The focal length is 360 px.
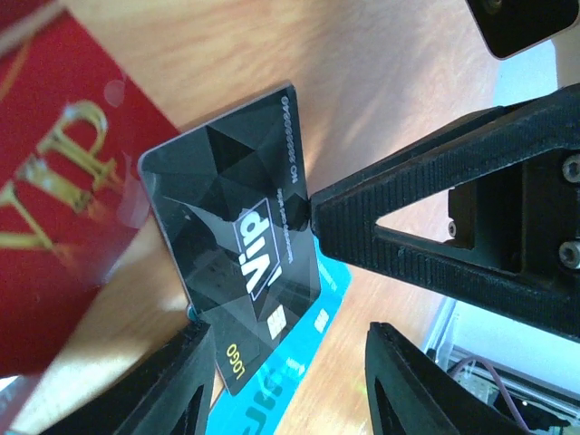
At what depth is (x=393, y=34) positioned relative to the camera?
5.90 inches

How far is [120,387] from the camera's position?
0.200ft

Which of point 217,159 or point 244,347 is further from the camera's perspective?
point 244,347

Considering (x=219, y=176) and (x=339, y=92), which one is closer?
(x=219, y=176)

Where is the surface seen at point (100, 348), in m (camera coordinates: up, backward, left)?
(-0.027, -0.072, 0.038)

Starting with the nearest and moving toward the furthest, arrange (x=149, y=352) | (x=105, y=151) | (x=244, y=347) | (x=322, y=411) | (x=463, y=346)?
(x=105, y=151) < (x=149, y=352) < (x=244, y=347) < (x=322, y=411) < (x=463, y=346)

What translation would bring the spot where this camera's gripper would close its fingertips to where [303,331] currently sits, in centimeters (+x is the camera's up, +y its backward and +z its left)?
(-1.3, -4.7, -0.6)

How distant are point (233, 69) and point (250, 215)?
1.51 inches

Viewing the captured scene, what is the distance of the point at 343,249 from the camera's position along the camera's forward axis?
9.8 centimetres

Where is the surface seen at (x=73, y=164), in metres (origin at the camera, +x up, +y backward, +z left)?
(0.009, -0.059, 0.036)

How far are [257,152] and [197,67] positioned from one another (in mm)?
28

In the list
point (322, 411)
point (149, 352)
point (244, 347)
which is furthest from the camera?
point (322, 411)

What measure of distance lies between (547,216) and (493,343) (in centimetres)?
72.9

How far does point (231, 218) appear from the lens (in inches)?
3.70

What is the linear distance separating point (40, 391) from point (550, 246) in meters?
0.120

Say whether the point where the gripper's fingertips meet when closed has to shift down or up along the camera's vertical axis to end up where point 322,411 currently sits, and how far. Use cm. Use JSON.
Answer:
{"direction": "down", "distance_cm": 7.4}

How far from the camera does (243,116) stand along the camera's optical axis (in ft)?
0.291

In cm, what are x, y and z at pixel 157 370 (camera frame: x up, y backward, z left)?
(-3.0, -6.7, 2.5)

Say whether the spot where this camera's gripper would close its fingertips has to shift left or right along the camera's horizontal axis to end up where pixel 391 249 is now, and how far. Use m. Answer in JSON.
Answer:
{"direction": "right", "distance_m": 0.027}

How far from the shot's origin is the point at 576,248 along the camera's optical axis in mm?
86

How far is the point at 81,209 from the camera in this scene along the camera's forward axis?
0.062 meters

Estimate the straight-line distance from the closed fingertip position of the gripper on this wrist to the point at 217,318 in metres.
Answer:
0.021

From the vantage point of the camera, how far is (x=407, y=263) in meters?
0.096

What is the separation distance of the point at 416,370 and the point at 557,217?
0.057 m

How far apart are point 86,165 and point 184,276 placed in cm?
3.5

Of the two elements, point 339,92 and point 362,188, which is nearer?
point 362,188

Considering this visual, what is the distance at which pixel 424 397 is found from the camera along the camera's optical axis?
6.1 cm
